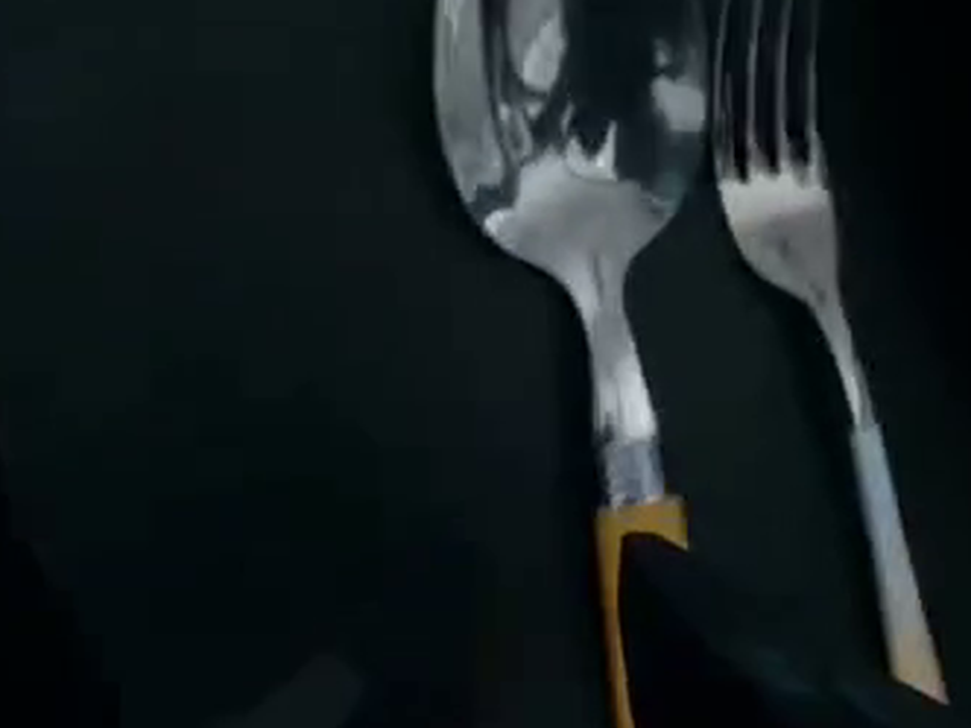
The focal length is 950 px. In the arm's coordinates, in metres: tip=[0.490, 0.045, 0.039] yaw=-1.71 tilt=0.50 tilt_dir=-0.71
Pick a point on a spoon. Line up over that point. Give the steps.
Spoon: pixel (571, 30)
Going straight down, the gripper lands at: (459, 553)
Error right in the picture ~ 0.016 m
Error up in the picture ~ 0.086 m
Picture right, in the arm's axes = (cos(yaw), sin(yaw)) = (cos(-1.71), sin(-1.71)) = (-0.139, -0.990)
Picture up, in the arm's axes = (-sin(yaw), cos(yaw)) = (0.990, -0.139)
Move = error right * picture right + error up * picture up = 0.016 * (-0.139, -0.990) + 0.086 * (0.990, -0.139) = (0.083, -0.028) m
New position = tip + move = (0.490, 0.045) + (0.083, -0.028) = (0.573, 0.017) m
Distance to move = sqrt(0.083**2 + (-0.028)**2) = 0.088 m
Lined up before moving (within 0.02 m)? 0.088 >= 0.02, so no
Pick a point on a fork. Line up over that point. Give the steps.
Fork: pixel (764, 133)
Going straight down, the gripper lands at: (459, 553)
Error right in the picture ~ 0.053 m
Error up in the picture ~ 0.073 m
Picture right, in the arm's axes = (cos(yaw), sin(yaw)) = (cos(-1.71), sin(-1.71)) = (-0.139, -0.990)
Picture up, in the arm's axes = (-sin(yaw), cos(yaw)) = (0.990, -0.139)
Move = error right * picture right + error up * picture up = 0.053 * (-0.139, -0.990) + 0.073 * (0.990, -0.139) = (0.065, -0.063) m
New position = tip + move = (0.490, 0.045) + (0.065, -0.063) = (0.555, -0.018) m
Distance to move = sqrt(0.065**2 + (-0.063)**2) = 0.091 m
Lined up before moving (within 0.02 m)? 0.091 >= 0.02, so no
